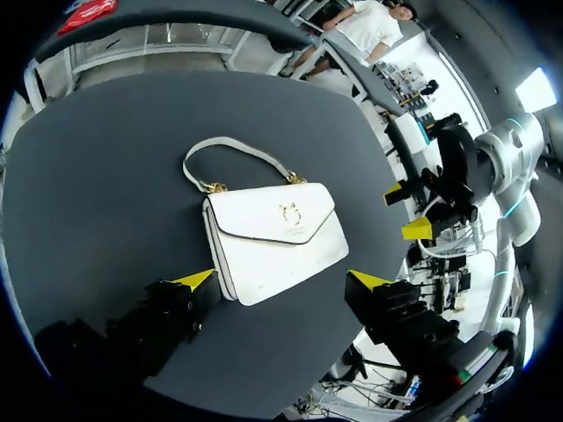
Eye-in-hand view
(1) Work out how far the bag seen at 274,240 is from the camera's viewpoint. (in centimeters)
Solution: about 22.7 cm
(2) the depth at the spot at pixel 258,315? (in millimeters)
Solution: about 242 mm
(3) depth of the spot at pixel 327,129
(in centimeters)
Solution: about 48.8 cm
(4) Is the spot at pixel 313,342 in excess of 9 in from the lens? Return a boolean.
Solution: true
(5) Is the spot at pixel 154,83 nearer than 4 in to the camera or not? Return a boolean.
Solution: false
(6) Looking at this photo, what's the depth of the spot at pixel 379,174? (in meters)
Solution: about 0.609 m
